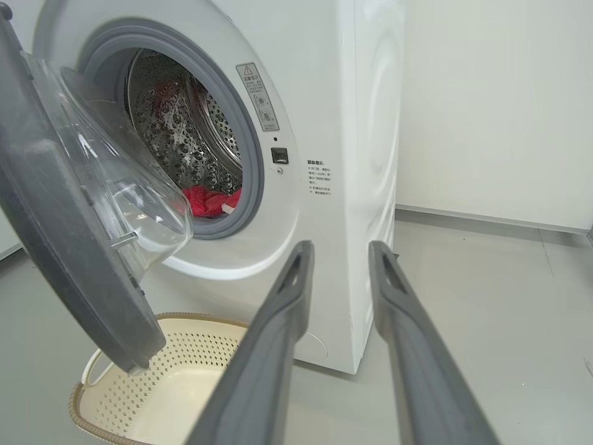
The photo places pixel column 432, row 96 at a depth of 79.1 centimeters.
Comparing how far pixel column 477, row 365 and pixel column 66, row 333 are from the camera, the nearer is pixel column 477, row 365.
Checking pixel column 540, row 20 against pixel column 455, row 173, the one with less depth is pixel column 540, row 20.
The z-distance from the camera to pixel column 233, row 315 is 61.1 centimeters.
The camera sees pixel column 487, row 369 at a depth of 55.0 centimeters.
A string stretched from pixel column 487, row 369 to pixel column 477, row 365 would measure 1.8 centimeters.
